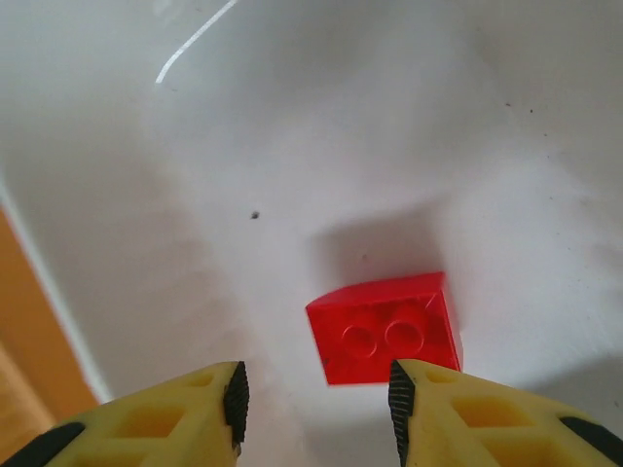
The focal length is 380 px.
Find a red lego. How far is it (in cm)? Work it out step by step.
Pixel: (389, 329)
Edges: (315, 342), (453, 319)
Size in the image = √((453 - 315)² + (342 - 319)²) = 140 px
True size ≈ 4.8 cm
Distance = focal length × true size / size in the image = 380 × 4.8 / 140 = 13.0 cm
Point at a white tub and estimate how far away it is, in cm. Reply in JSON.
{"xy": [341, 146], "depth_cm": 14.3}
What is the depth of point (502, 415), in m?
0.069
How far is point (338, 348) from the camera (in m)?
0.133
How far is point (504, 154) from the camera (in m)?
0.123
